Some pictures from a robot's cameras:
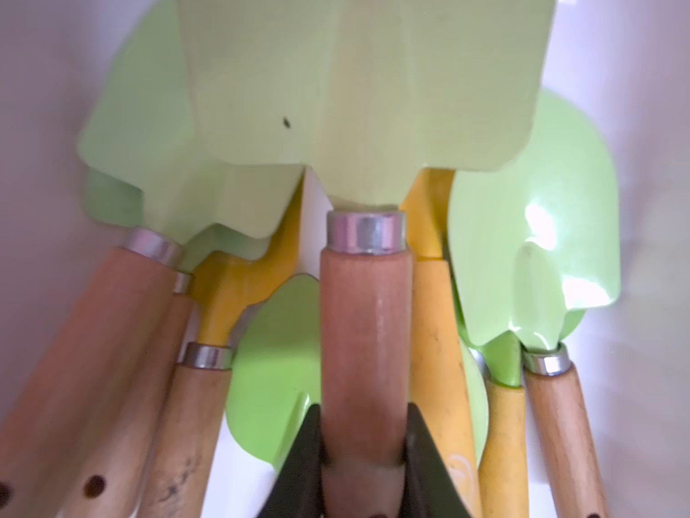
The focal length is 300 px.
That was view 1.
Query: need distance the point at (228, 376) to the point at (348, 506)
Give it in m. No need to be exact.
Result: 0.07
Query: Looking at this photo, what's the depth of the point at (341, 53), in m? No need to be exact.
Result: 0.06
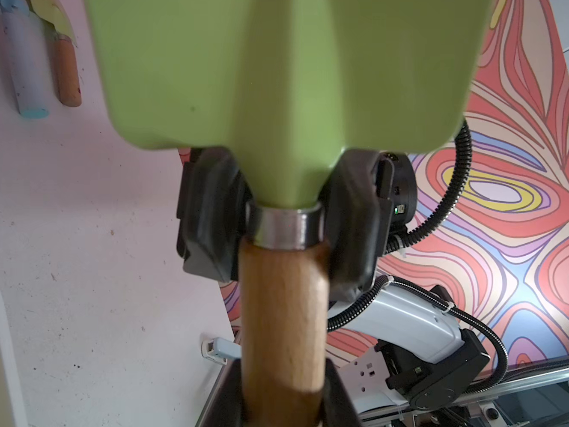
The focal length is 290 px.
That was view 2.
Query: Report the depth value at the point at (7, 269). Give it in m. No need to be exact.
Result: 0.24
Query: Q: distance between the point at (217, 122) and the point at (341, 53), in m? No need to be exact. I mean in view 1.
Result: 0.03
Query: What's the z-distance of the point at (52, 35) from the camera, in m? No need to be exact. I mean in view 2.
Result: 0.37
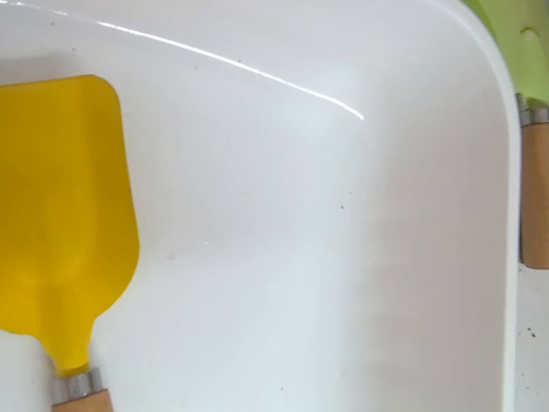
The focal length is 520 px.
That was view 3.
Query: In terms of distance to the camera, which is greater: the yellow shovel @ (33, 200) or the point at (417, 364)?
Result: point at (417, 364)
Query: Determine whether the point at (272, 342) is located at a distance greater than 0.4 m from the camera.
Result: No.
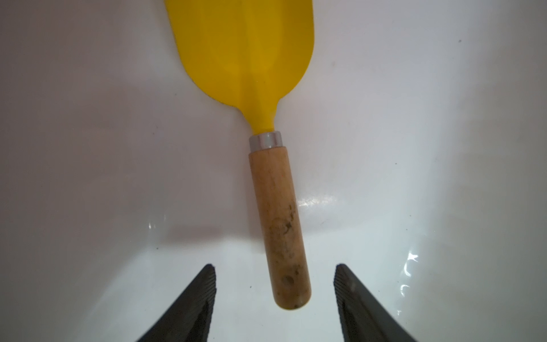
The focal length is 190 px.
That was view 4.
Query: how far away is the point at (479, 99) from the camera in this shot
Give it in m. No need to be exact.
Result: 0.13
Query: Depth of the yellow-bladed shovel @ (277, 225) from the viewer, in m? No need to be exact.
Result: 0.10
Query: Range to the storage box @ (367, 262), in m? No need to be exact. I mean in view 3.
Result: 0.27
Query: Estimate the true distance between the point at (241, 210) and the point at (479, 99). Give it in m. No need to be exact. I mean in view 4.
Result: 0.17
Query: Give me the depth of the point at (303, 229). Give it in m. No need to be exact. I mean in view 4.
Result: 0.13
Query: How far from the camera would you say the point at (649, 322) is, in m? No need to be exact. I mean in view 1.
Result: 0.12
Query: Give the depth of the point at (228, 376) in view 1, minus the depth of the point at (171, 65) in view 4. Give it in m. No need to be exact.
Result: 0.02
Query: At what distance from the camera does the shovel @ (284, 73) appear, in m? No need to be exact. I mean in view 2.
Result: 0.05
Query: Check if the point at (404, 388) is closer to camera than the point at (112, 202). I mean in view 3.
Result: No.
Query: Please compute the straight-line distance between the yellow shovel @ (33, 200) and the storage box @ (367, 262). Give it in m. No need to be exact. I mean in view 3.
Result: 0.16
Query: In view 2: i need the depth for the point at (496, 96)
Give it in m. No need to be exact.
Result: 0.66
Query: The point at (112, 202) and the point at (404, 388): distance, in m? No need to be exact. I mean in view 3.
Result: 0.15
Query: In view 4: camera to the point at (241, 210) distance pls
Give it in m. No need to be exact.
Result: 0.12
